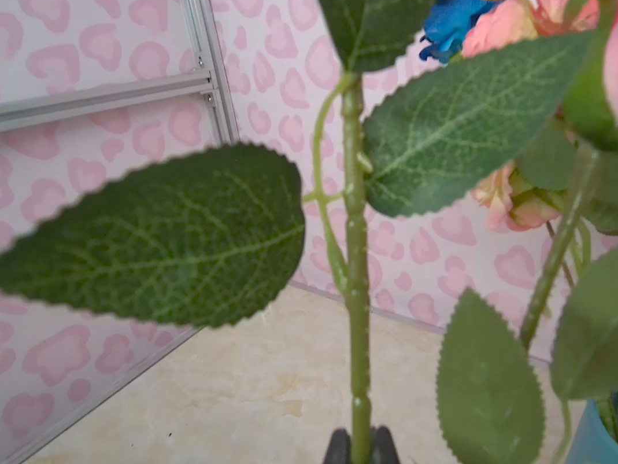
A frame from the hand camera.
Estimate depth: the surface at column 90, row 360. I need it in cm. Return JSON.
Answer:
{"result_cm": 69.8}
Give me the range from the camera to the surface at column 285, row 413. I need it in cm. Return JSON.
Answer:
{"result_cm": 54.1}
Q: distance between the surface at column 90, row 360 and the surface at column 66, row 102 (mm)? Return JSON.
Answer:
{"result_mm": 386}
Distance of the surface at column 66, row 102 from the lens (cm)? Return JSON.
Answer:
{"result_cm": 58.2}
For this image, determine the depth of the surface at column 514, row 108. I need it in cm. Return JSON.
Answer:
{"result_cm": 6.6}
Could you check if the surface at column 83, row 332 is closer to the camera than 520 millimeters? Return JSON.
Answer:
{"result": false}
